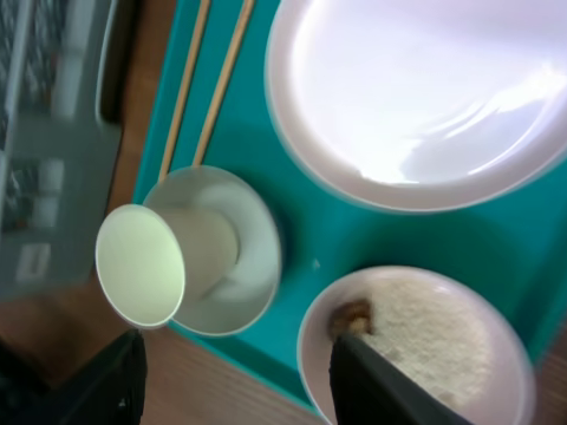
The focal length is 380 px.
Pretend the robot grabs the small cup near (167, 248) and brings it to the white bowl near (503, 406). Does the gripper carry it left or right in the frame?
Right.
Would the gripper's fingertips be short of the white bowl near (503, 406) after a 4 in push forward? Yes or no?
No.
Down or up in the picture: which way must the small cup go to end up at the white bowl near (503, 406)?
Down.
